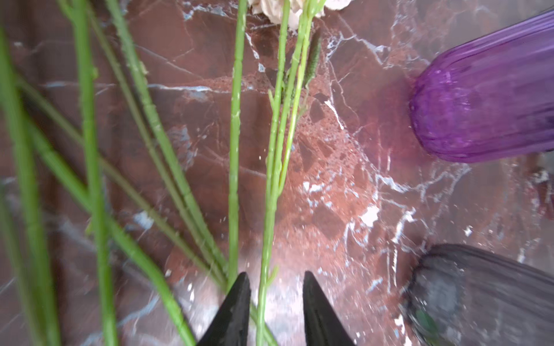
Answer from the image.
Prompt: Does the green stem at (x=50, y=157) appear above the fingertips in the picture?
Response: yes

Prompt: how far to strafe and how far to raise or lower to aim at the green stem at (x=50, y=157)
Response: 10.9 cm to the left / 5.1 cm up

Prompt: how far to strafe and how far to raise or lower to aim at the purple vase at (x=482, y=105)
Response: 16.3 cm to the right / 6.4 cm up

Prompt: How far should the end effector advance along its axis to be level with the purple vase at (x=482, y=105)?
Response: approximately 9.4 cm

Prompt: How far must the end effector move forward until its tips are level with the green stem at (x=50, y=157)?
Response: approximately 2.8 cm

